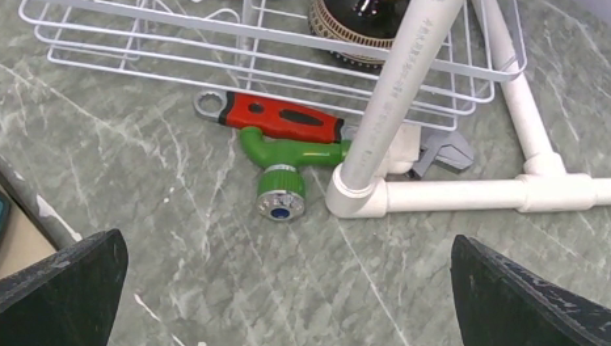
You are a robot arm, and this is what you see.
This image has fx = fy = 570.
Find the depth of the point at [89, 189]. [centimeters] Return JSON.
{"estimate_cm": 45.2}

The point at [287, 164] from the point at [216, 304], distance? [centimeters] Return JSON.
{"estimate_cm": 12.2}

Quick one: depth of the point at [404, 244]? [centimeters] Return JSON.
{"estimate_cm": 47.3}

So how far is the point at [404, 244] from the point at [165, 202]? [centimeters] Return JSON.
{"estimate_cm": 19.9}

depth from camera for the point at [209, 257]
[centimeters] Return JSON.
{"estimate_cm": 43.9}

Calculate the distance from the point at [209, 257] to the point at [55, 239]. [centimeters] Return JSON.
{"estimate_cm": 11.6}

